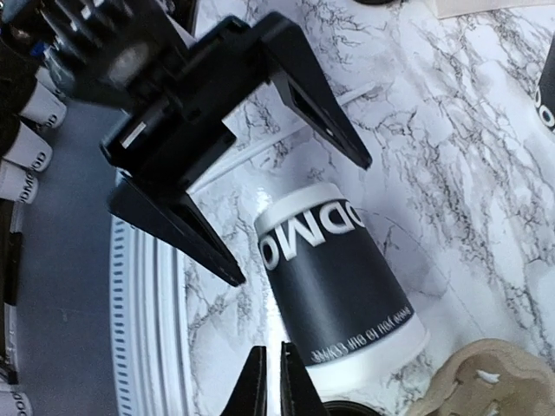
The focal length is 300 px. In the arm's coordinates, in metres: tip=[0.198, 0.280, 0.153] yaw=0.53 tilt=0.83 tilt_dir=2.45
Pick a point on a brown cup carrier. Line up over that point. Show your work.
Brown cup carrier: pixel (490, 379)
Where the gripper would land: (308, 339)
Offset right in the image ≈ 0.126 m
Offset up in the image ≈ -0.058 m
Image right, in the arm's axes = (cos(yaw), sin(yaw)) = (cos(0.53), sin(0.53)) = (0.863, 0.506)
Image up, in the arm's axes = (-sin(yaw), cos(yaw)) = (-0.506, 0.863)
Move = offset right × image right + offset up × image up = 0.126 × (0.863, 0.506) + (-0.058) × (-0.506, 0.863) = (0.138, 0.014) m
Target = tip + move = (0.198, 0.280) + (0.138, 0.014) = (0.336, 0.294) m
Length of the move = √(0.138² + 0.014²) = 0.139 m
Already lined up (within 0.02 m)? 0.139 ≥ 0.02, so no
